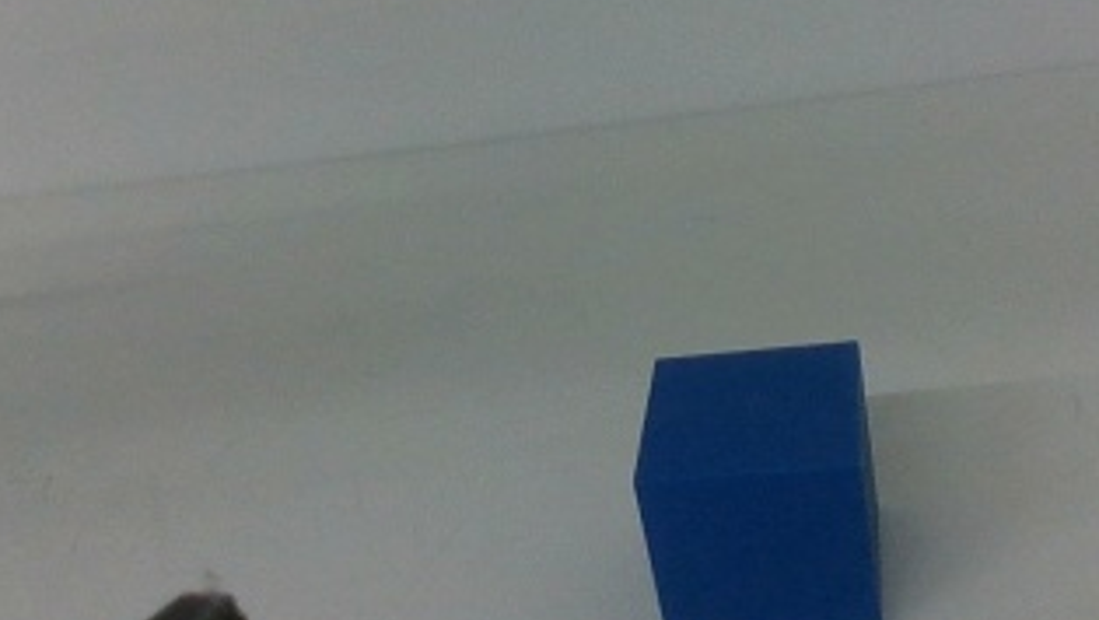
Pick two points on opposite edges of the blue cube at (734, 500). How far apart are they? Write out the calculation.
Actual size ~ 4.9 cm
Edges: (643, 507), (874, 490)
Size in the image = sqrt((874 - 643)**2 + (507 - 490)**2) = 232 px
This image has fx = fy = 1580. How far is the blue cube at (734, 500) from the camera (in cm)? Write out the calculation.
Distance = focal length * actual size / size in the image = 1580 * 4.9 / 232 = 33.4 cm
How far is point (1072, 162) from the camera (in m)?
0.559
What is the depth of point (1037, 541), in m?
0.386
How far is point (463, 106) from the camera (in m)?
0.656
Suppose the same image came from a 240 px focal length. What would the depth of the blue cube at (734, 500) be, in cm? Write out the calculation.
Distance = focal length * actual size / size in the image = 240 * 4.9 / 232 = 5.1 cm
